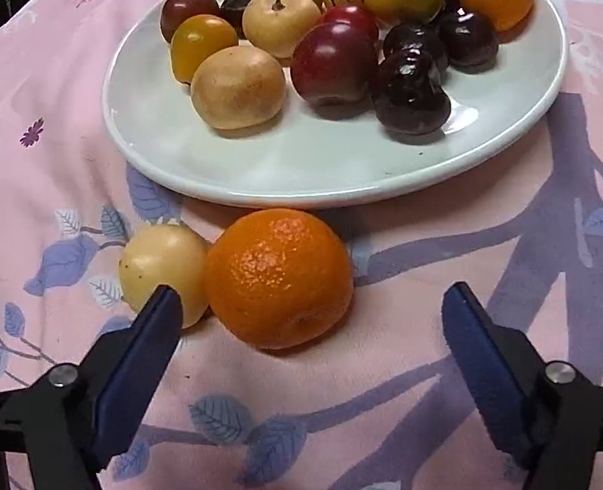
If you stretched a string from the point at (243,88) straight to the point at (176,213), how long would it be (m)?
0.063 m
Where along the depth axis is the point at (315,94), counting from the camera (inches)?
7.0 in
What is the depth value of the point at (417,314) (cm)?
14.0 cm
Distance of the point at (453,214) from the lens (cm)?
15.5 cm
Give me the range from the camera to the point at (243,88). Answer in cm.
17.4 cm
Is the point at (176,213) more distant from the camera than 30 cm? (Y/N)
N
